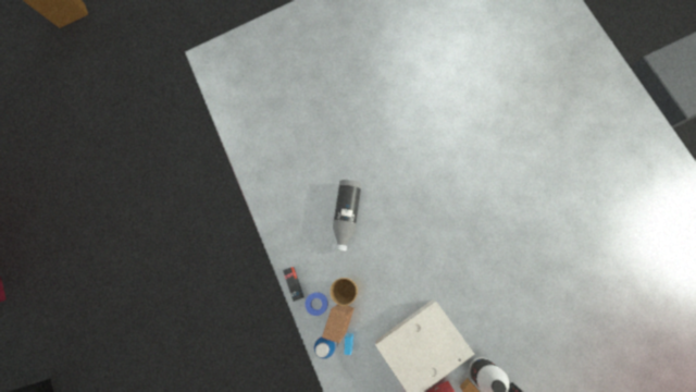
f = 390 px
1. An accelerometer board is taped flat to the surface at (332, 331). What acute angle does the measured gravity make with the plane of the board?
90°
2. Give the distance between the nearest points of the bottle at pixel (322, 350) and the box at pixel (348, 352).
21 millimeters
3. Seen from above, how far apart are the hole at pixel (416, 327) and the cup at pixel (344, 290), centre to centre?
203 millimeters
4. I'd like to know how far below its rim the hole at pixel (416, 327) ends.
5 millimeters
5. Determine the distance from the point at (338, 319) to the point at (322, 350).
104 millimeters
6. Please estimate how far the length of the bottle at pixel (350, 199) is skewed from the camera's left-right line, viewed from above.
82°
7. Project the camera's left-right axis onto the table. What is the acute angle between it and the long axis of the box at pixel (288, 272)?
69°
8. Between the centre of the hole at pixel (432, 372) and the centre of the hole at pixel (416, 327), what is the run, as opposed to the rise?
109 millimeters
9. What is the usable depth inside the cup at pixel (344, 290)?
100 millimeters
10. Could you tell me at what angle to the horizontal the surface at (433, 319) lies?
0°
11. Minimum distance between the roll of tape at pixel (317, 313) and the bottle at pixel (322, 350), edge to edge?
48 millimeters
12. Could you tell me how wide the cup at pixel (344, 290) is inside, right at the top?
65 millimeters
